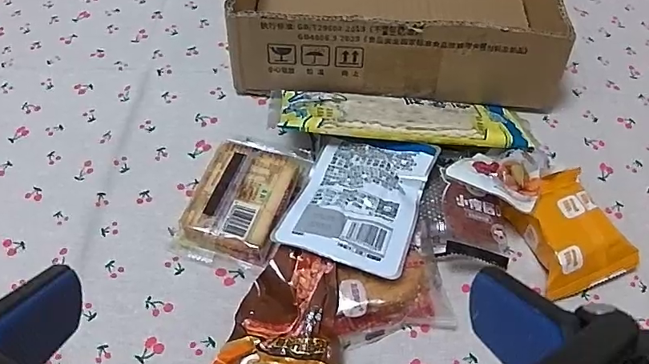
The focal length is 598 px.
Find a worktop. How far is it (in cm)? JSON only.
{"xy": [44, 73], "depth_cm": 49.8}
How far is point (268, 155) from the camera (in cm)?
40.5
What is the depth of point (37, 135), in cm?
44.7
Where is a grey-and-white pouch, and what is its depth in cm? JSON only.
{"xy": [361, 205], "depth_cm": 35.9}
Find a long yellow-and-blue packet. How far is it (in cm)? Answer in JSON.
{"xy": [404, 125], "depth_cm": 40.2}
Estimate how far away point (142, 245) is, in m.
0.38
